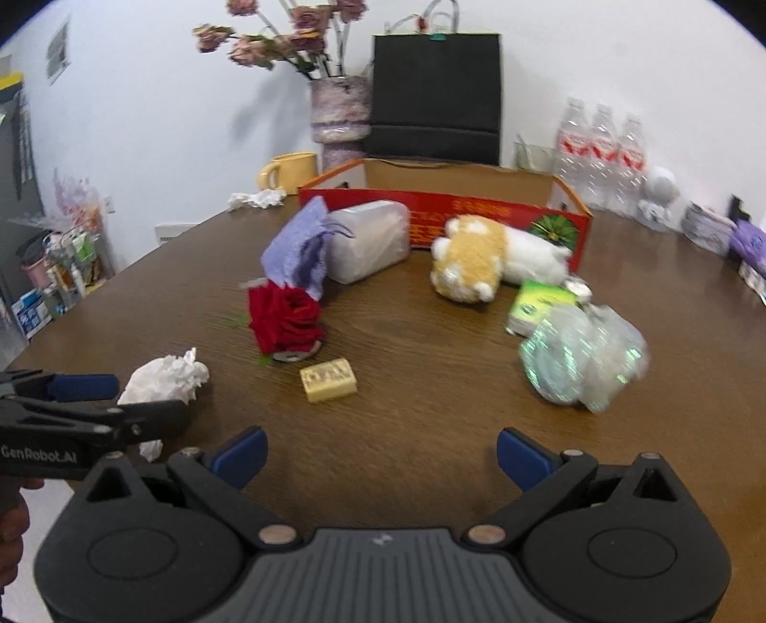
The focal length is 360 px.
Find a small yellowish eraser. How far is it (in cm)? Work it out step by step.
Position in the image: (331, 379)
Edges: (304, 386), (353, 374)
Size in pixels = √((353 − 304)² + (386 − 374)²) = 50 px
True size ≈ 3.1 cm
Distance from the camera = focal length × true size ÷ size in pixels = 360 × 3.1 ÷ 50 = 22.3 cm
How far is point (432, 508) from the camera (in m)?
0.158
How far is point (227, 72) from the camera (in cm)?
70.7
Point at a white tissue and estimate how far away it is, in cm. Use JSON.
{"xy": [269, 198], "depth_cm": 58.6}
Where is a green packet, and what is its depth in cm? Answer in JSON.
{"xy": [535, 299], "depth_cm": 26.6}
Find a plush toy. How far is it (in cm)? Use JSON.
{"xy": [482, 251], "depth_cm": 27.3}
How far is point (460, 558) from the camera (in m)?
0.050
